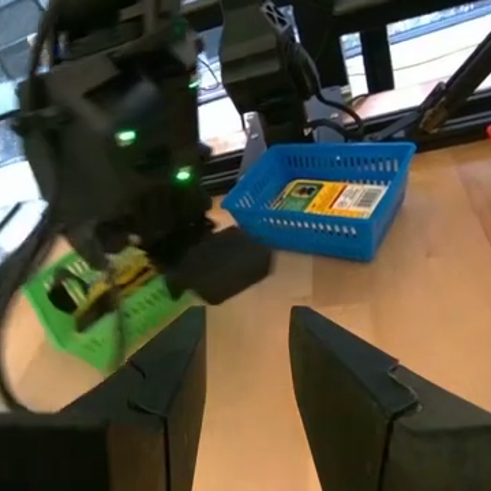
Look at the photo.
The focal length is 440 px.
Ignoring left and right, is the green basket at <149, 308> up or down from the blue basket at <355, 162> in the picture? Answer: down
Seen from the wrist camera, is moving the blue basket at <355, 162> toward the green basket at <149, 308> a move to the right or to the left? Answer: left
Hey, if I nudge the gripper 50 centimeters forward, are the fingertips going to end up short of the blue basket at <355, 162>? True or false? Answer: false
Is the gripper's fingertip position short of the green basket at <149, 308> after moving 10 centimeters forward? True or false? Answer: true
